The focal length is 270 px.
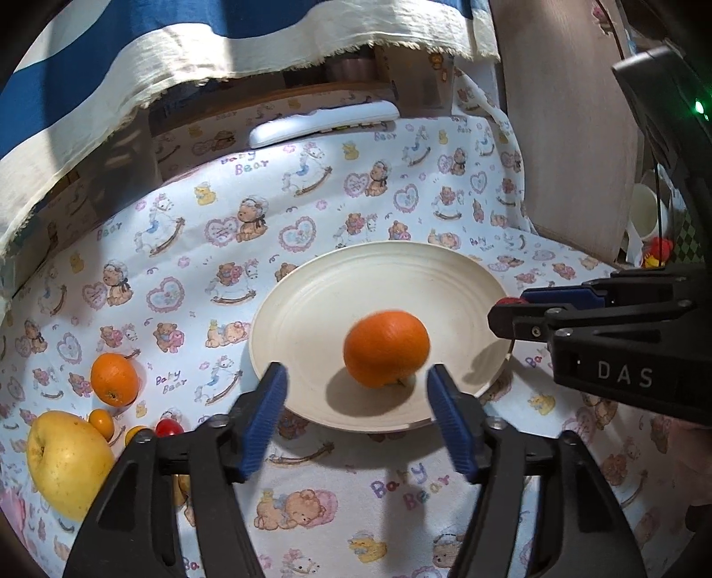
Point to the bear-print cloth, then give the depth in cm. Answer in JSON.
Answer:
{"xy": [266, 213], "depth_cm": 21.7}

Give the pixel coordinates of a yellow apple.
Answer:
(66, 462)

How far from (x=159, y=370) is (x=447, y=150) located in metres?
0.401

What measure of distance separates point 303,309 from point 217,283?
0.269 ft

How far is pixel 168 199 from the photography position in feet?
0.550

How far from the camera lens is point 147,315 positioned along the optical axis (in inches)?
7.41

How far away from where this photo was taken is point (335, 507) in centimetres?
11.3

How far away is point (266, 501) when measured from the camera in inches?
4.62

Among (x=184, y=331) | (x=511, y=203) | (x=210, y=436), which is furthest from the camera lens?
(x=511, y=203)

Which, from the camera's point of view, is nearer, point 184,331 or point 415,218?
point 184,331

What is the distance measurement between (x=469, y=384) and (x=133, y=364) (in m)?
0.289

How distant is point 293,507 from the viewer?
0.114 meters

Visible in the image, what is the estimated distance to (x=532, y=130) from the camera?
265 millimetres

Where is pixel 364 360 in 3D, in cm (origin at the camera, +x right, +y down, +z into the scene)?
(0.5, 3.3, 13.9)

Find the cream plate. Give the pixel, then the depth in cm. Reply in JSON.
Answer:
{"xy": [311, 311], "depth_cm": 23.1}

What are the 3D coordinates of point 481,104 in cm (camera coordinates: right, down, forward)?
(17.8, -27.0, 28.2)

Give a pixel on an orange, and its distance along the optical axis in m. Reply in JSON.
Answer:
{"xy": [386, 348], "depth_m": 0.136}

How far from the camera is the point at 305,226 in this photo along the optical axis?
0.244 meters

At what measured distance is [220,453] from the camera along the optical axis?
6.1cm

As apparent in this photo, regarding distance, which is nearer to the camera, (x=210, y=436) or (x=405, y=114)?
(x=210, y=436)

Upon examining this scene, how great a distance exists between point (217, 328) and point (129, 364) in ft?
0.322
